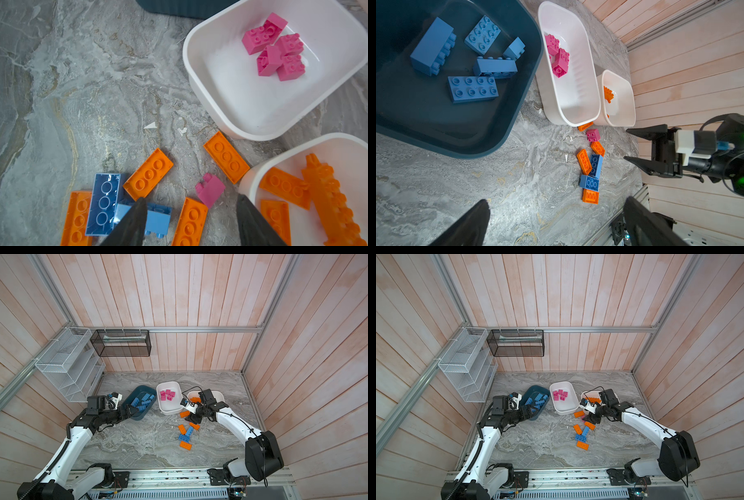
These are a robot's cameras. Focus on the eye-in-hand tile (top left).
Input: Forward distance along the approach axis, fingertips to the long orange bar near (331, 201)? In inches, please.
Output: 2.2 in
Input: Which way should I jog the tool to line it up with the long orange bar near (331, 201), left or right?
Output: right
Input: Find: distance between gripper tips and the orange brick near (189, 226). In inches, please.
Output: 4.7 in
